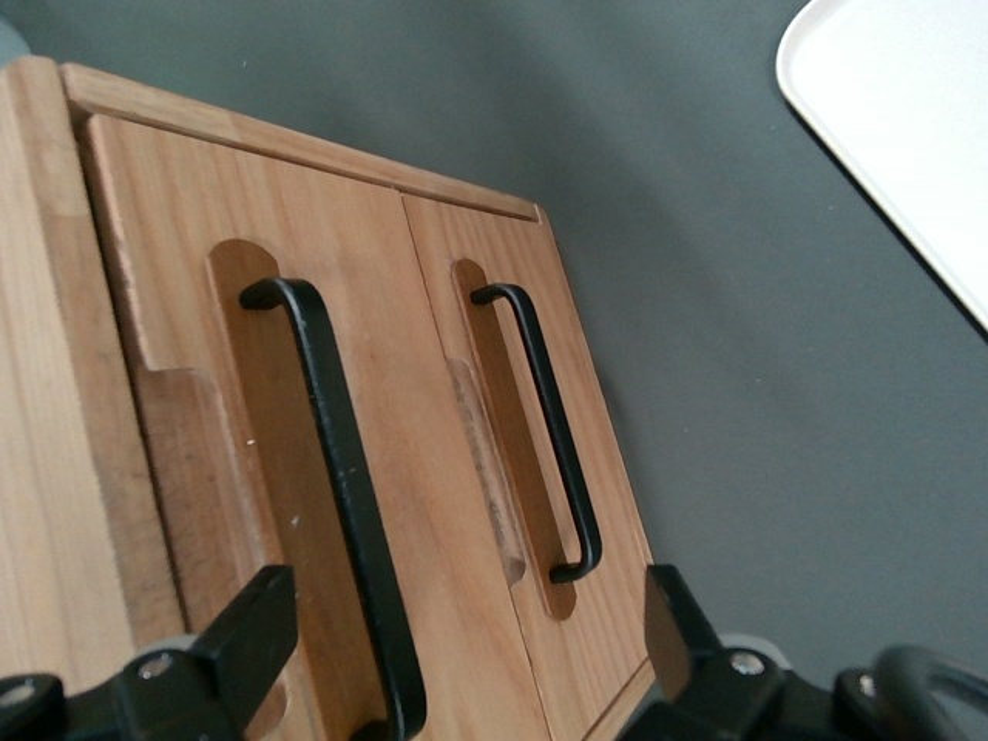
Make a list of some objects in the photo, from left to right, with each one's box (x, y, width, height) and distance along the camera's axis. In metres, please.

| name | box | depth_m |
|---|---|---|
| wooden cabinet | [0, 59, 653, 680] | 0.186 |
| white tray | [777, 0, 211, 329] | 0.324 |

